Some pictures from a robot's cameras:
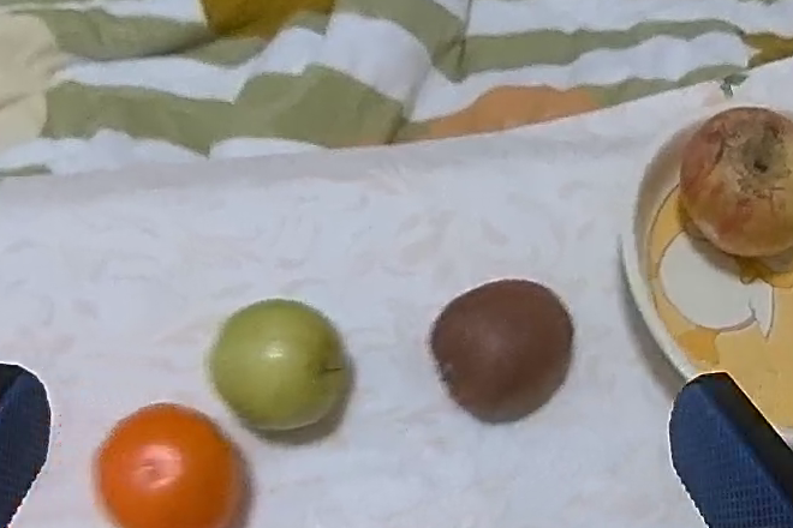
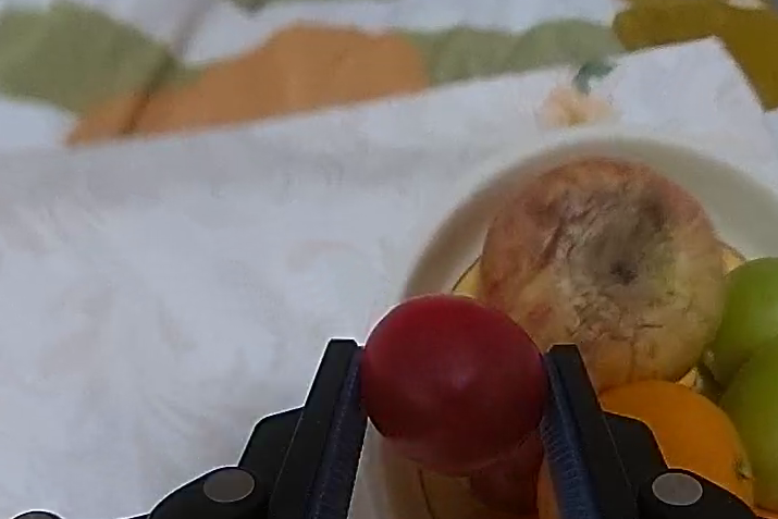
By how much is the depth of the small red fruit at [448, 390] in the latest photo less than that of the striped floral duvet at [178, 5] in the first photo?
64.5 centimeters
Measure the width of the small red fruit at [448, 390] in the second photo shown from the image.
3.2 centimeters
